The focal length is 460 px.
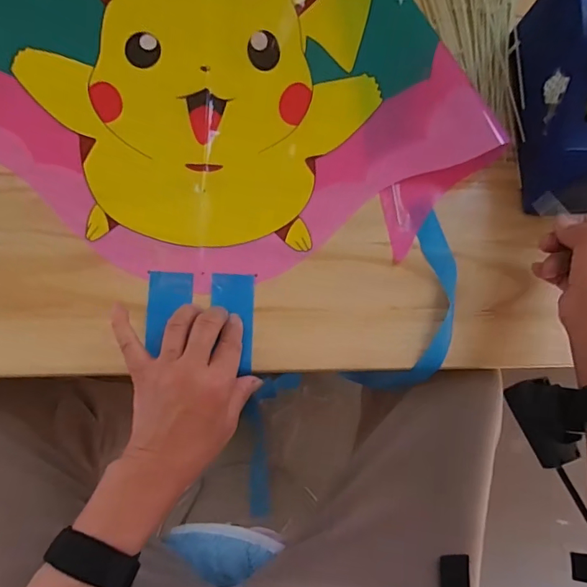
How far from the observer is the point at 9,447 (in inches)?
16.66

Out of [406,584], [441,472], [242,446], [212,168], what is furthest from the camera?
[242,446]

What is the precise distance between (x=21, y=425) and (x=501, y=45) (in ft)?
2.060

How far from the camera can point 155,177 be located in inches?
17.85

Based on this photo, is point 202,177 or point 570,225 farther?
point 202,177

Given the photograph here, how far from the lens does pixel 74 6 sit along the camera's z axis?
0.486m

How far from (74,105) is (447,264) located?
0.385 meters

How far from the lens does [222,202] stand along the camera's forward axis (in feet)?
1.480

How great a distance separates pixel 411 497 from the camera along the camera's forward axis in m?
0.406

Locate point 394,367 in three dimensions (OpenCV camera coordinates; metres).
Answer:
(0.098, 0.074, 0.435)

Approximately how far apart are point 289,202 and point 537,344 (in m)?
0.277

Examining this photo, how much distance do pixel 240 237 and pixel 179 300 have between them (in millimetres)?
83

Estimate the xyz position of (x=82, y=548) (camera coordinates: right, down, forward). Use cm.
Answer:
(-14.2, 17.3, 29.1)

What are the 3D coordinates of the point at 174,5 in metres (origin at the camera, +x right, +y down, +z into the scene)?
(-0.116, -0.277, 0.492)

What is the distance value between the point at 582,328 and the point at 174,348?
1.048 ft

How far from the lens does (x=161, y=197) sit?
0.448 metres

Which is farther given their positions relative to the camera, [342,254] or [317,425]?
[317,425]

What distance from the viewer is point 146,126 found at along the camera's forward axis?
466mm

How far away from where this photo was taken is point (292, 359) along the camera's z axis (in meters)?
0.432

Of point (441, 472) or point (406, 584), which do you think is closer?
point (406, 584)

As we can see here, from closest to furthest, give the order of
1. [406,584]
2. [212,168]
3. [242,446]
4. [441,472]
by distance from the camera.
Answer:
[406,584] < [441,472] < [212,168] < [242,446]

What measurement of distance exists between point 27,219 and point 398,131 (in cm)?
36.3

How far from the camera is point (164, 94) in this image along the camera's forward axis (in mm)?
473
